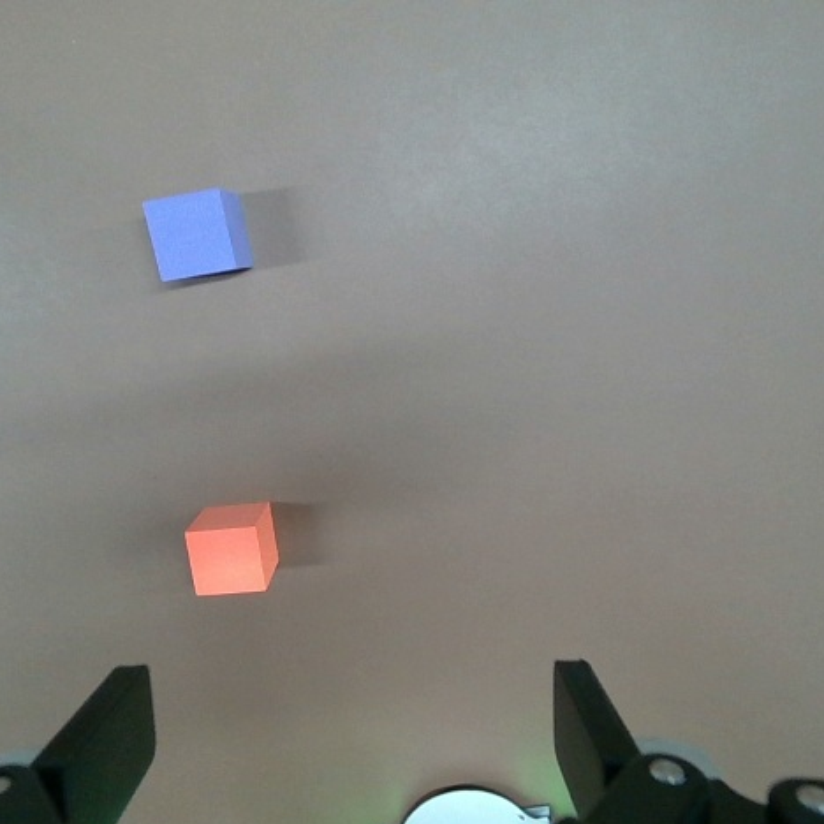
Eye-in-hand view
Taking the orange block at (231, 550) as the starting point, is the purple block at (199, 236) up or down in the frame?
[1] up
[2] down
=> [1]
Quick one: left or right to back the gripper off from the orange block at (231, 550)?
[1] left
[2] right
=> [2]
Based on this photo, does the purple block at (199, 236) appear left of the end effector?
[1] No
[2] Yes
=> [2]
